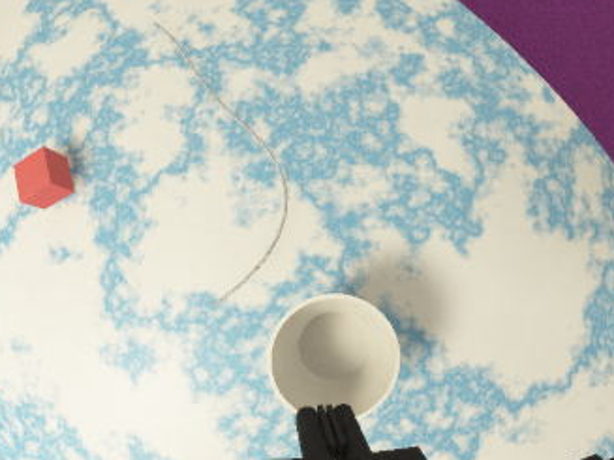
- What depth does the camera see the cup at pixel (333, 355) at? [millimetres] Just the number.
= 333
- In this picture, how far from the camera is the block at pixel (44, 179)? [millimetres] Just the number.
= 330
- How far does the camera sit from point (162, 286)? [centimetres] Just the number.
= 35.3
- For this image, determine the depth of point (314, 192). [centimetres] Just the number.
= 35.7
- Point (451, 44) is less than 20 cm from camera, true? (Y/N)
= N
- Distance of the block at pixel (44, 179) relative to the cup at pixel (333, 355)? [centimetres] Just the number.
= 31.2
